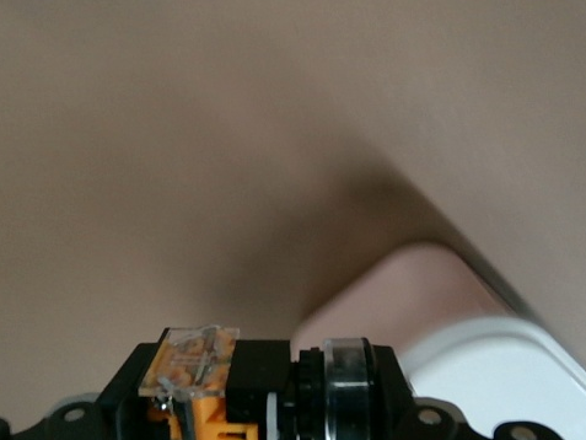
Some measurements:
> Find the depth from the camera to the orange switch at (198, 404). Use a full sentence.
From the lens, the orange switch at (198, 404) is about 5.0 in away.
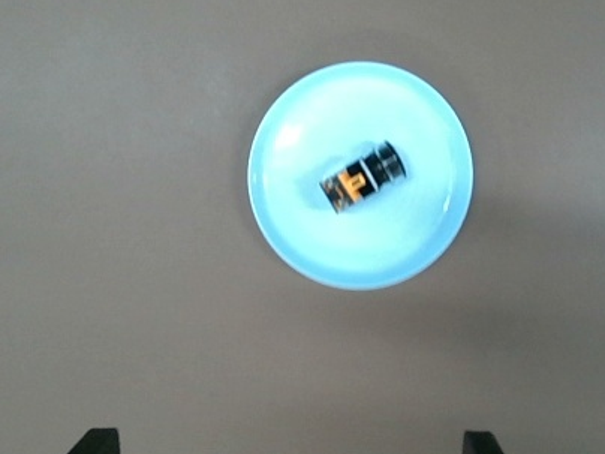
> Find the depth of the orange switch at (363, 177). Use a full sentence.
From the lens, the orange switch at (363, 177) is about 18.2 in away.
